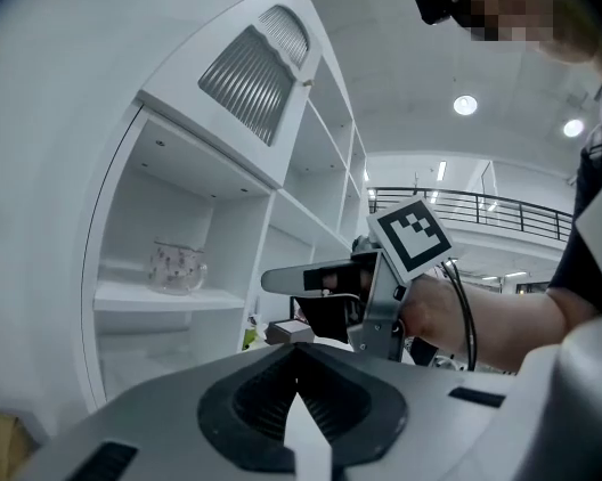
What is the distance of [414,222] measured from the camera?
5.44 inches

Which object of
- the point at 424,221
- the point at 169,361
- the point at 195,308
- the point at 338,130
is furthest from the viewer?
the point at 338,130

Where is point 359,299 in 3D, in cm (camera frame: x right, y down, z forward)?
(5.7, 5.6, 15.5)

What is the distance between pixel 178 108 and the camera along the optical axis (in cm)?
16.7

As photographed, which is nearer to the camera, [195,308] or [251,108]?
[195,308]

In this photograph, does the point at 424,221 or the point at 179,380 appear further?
the point at 424,221

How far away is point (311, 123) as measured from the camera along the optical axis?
52.9 cm

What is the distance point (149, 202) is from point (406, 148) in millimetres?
5551

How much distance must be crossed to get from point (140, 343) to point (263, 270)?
50.9 centimetres

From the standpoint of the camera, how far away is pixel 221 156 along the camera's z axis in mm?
252

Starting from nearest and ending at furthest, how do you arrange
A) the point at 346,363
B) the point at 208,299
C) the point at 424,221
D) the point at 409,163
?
1. the point at 346,363
2. the point at 424,221
3. the point at 208,299
4. the point at 409,163

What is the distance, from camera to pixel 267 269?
73.2 centimetres

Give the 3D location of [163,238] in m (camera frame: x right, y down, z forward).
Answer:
(-0.347, -0.010, 0.363)

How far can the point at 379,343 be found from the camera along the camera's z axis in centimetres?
13.7

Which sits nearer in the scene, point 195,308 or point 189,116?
point 189,116

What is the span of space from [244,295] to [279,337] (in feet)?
1.329

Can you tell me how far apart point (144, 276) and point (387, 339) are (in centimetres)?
50.0

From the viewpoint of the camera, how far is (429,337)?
13.4cm

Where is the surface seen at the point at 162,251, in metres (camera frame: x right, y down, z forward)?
(-0.217, 0.014, 0.224)

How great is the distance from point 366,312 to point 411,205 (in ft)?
0.341

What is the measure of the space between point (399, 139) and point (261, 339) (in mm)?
5513

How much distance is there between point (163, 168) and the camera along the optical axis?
0.929ft

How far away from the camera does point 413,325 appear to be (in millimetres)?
138
